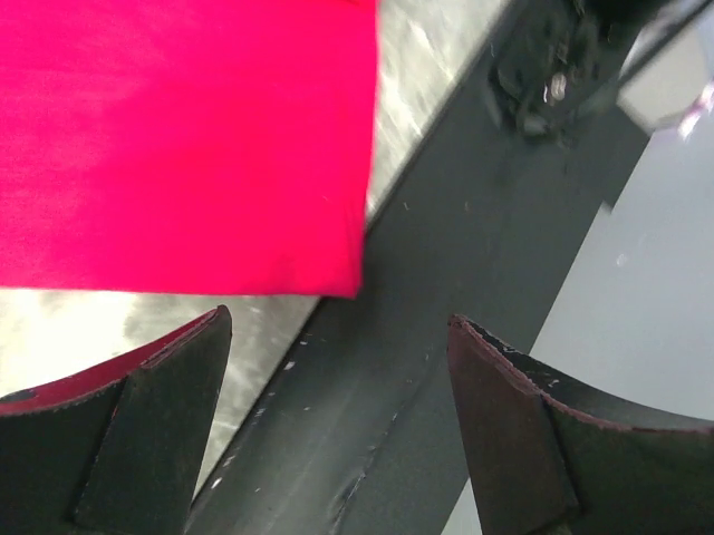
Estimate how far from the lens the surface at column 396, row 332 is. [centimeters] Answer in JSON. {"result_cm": 23.1}
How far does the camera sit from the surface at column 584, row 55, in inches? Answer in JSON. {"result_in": 10.5}
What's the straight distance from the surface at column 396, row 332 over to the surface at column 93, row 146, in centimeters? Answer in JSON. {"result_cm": 17.0}
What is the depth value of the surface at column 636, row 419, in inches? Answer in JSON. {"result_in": 2.5}
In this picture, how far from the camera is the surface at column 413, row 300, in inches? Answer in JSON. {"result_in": 9.2}
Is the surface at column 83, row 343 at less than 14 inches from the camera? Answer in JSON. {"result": true}
